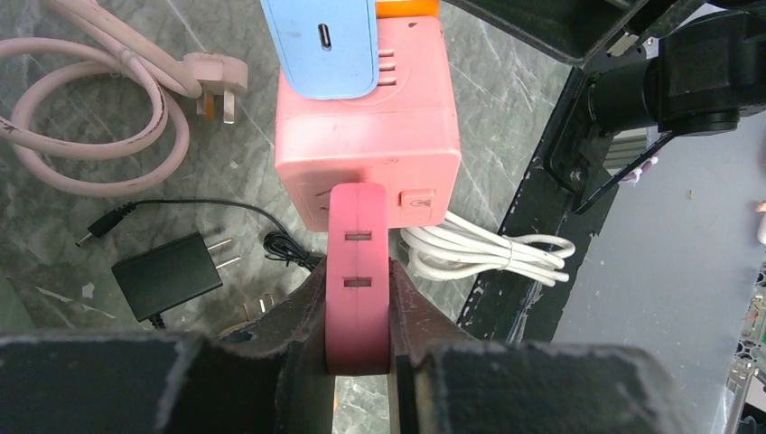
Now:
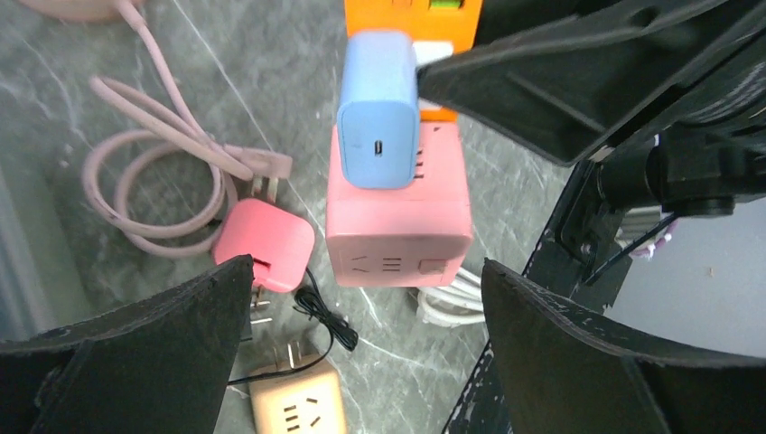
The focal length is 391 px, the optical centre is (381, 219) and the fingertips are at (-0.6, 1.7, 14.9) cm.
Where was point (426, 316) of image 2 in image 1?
[418, 271]
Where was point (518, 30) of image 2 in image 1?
out of view
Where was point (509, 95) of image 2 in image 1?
out of view
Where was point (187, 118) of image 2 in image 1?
[98, 10]
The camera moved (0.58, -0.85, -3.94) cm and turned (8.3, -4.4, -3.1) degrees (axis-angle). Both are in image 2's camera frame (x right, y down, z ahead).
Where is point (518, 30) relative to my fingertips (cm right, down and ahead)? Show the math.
Same point in image 1: out of view, so can't triangulate
Estimated depth ≈ 17.9 cm
Right of the camera = (x - centre x) · depth / focal length = (518 - 381) · 17.9 / 391 = 6.3 cm
Down from the camera = (y - centre y) · depth / focal length = (30 - 219) · 17.9 / 391 = -8.7 cm
Offset = (right, down, depth) - fingertips = (6.3, -8.7, 17.9) - (-0.6, 1.7, 14.9) = (6.9, -10.4, 3.0) cm
Between the fingers? no
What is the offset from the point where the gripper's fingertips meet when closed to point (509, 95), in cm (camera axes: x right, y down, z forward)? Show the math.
Same point in image 1: out of view, so can't triangulate
Estimated depth ≈ 16.1 cm
Right of the camera = (x - centre x) · depth / focal length = (509 - 381) · 16.1 / 391 = 5.3 cm
Down from the camera = (y - centre y) · depth / focal length = (95 - 219) · 16.1 / 391 = -5.1 cm
Offset = (right, down, depth) - fingertips = (5.3, -5.1, 16.1) - (-0.6, 1.7, 14.9) = (5.9, -6.8, 1.2) cm
Between the fingers? no
